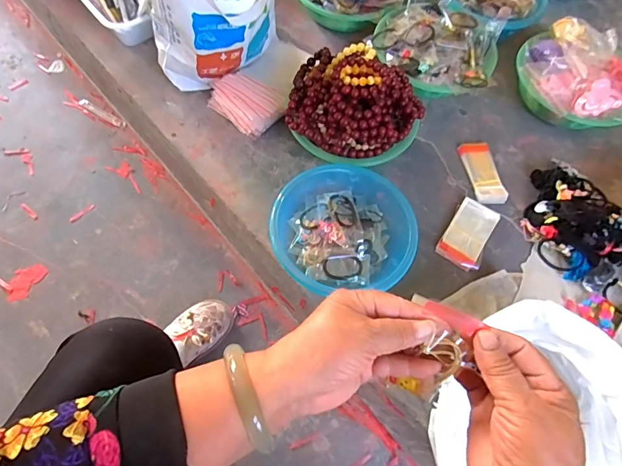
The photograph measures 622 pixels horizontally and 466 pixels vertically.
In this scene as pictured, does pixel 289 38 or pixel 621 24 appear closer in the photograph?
pixel 289 38

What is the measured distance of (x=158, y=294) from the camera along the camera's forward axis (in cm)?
81.5

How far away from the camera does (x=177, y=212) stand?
2.945 ft

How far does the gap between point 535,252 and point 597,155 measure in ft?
0.903

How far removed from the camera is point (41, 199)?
0.867m

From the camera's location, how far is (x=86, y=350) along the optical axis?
331 millimetres

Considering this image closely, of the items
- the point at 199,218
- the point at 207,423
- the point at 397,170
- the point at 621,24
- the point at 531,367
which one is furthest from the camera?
the point at 621,24

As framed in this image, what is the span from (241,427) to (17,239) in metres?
0.841

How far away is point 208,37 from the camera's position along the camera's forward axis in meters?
0.677

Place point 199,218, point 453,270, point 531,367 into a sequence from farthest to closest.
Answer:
point 199,218 > point 453,270 > point 531,367

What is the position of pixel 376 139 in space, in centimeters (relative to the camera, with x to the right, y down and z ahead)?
(10.7, -15.8, 68.8)

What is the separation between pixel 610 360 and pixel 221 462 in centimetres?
49.8

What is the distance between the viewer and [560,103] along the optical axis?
80.2 cm

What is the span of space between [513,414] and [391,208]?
0.500 meters

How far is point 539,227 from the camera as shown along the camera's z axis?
74.5cm

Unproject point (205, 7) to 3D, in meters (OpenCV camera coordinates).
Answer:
(-0.170, -0.360, 0.625)

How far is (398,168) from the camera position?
789 mm

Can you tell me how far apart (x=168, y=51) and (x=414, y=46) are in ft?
1.574

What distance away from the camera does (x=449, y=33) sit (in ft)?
2.670

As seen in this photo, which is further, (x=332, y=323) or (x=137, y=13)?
(x=137, y=13)

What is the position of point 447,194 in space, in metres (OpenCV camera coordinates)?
(0.248, -0.071, 0.767)

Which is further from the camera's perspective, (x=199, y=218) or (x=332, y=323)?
(x=199, y=218)

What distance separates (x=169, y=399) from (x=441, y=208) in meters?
0.615
